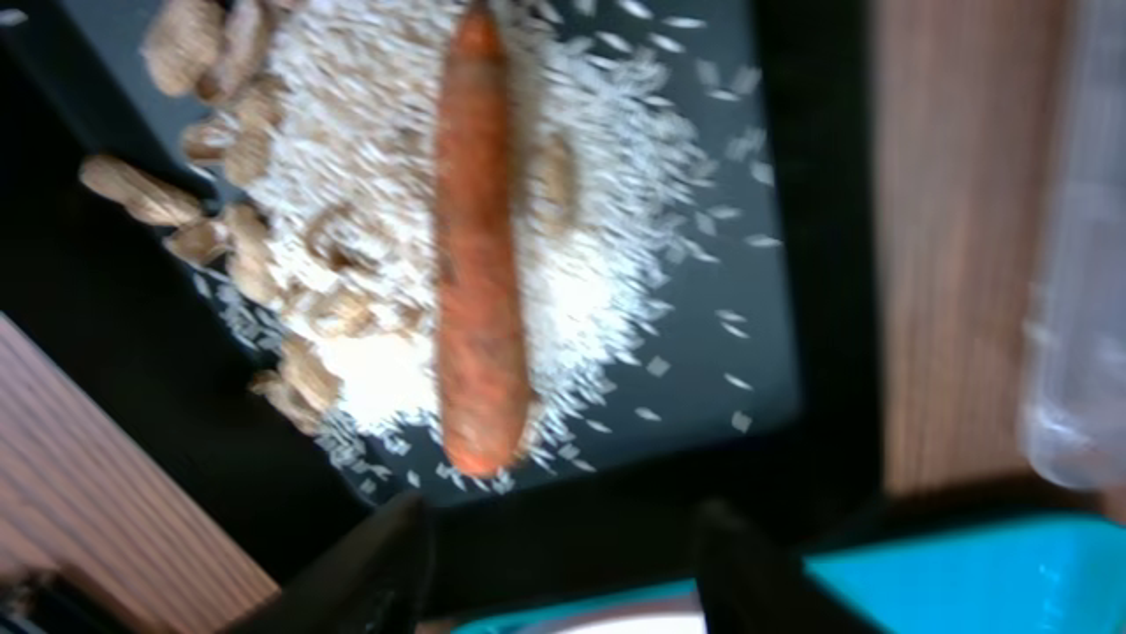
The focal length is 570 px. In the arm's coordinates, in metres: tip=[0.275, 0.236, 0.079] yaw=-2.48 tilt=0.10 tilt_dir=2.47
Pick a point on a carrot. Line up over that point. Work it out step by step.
Carrot: at (482, 358)
Where the gripper would land: (555, 288)
Error right in the picture ~ -0.018 m
Error up in the picture ~ -0.007 m
Picture right, in the arm's axes = (cos(yaw), sin(yaw)) = (cos(-2.48), sin(-2.48)) = (-0.789, -0.614)
Picture up, in the arm's axes = (-sin(yaw), cos(yaw)) = (0.614, -0.789)
Move = error right * picture right + error up * picture up = -0.018 * (-0.789, -0.614) + (-0.007) * (0.614, -0.789) = (0.010, 0.017) m
New position = tip + move = (0.275, 0.236) + (0.010, 0.017) = (0.285, 0.253) m
Distance to move = sqrt(0.010**2 + 0.017**2) = 0.01972 m
Lined up before moving (within 0.02 m)? 0.01972 < 0.02, so yes
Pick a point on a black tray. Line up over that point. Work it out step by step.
Black tray: at (584, 534)
Where the gripper would land: (555, 288)
Error right in the picture ~ 0.011 m
Error up in the picture ~ -0.087 m
Picture right, in the arm's axes = (cos(yaw), sin(yaw)) = (cos(-2.48), sin(-2.48)) = (-0.789, -0.614)
Picture up, in the arm's axes = (-sin(yaw), cos(yaw)) = (0.614, -0.789)
Move = error right * picture right + error up * picture up = 0.011 * (-0.789, -0.614) + (-0.087) * (0.614, -0.789) = (-0.062, 0.062) m
New position = tip + move = (0.275, 0.236) + (-0.062, 0.062) = (0.213, 0.298) m
Distance to move = sqrt((-0.062)**2 + 0.062**2) = 0.088 m
Lined up before moving (within 0.02 m)? 0.088 >= 0.02, so no
